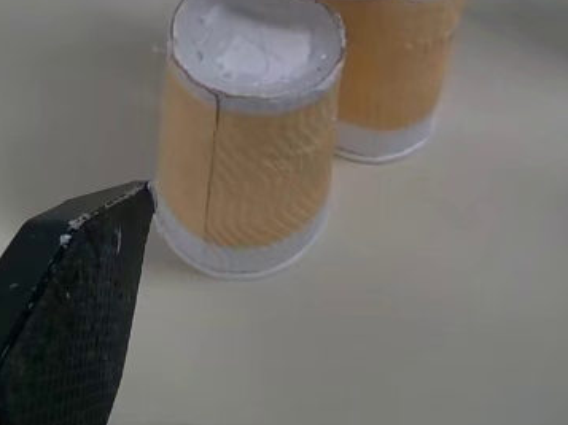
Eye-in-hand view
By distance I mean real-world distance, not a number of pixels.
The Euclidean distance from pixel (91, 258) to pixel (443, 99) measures 234 millimeters.
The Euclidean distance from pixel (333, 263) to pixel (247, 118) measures 81 millimeters.
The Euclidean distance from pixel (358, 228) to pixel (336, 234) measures 10 millimeters.
